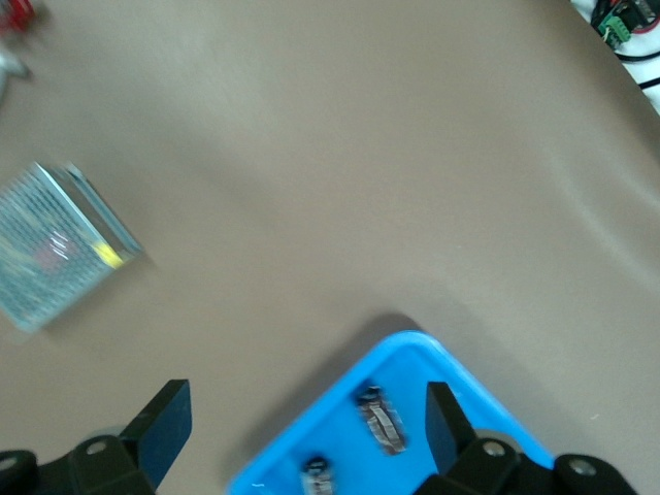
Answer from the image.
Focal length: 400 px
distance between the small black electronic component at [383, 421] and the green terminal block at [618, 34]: 0.414m.
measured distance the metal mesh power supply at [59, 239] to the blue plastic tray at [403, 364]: 0.332m.
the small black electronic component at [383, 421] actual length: 0.063m.
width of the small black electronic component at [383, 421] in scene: 0.029m.
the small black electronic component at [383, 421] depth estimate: 0.367m.
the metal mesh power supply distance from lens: 0.336m.
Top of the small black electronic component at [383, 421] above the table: 0.041m.
